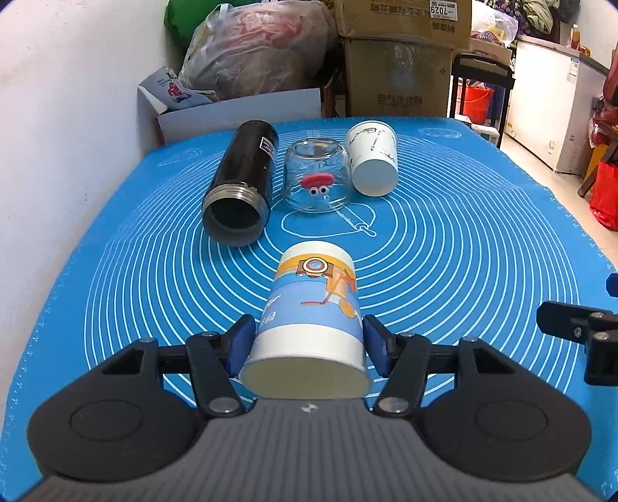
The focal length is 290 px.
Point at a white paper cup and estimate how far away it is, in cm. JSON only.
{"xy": [372, 140], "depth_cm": 29.9}
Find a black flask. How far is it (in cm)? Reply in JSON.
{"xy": [236, 199], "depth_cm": 23.1}
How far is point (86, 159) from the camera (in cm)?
33.1
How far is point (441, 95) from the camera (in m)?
0.54
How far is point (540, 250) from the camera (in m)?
0.23
